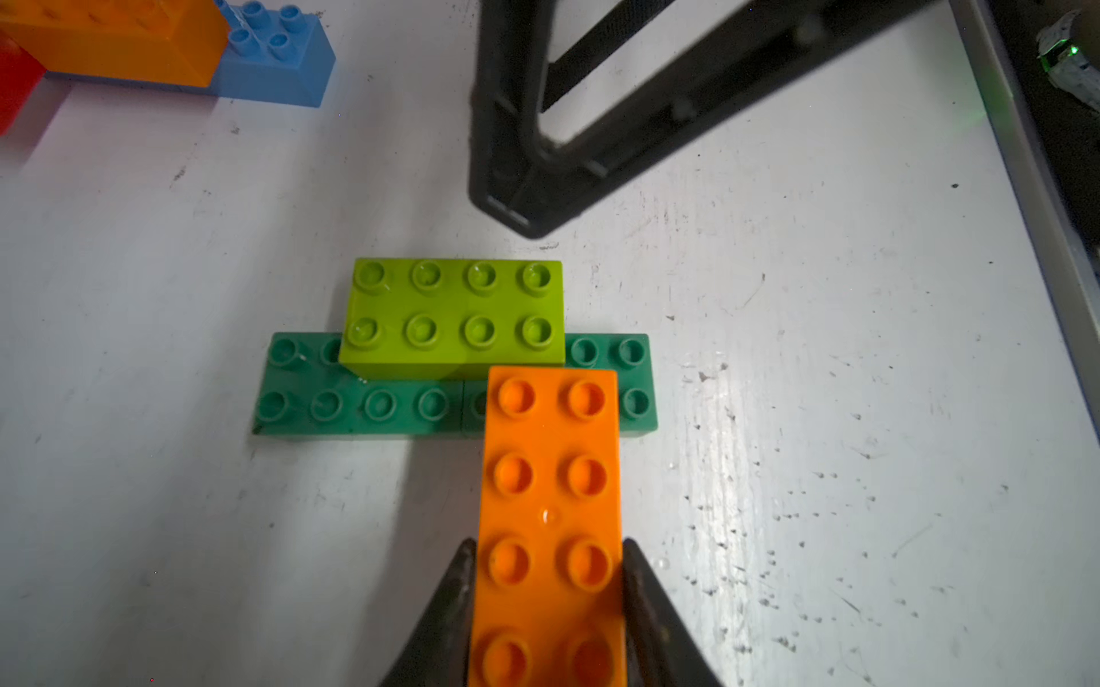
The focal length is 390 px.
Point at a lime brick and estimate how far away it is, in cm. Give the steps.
Position in the image: (441, 318)
Edges: (346, 319), (563, 319)
Size in pixels = 563 - 346 = 217 px
True size: about 6.2 cm
Distance from the camera = focal length * true size / size in pixels = 390 * 6.2 / 217 = 11.1 cm
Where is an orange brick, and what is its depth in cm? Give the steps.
Position in the image: (547, 638)
Edges: (479, 526), (620, 526)
Size in pixels = 620 - 479 = 141 px
True size: about 3.0 cm
Distance from the camera = focal length * true size / size in pixels = 390 * 3.0 / 141 = 8.3 cm
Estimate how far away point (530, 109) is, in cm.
5.5
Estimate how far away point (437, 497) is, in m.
0.13
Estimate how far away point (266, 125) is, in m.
0.18
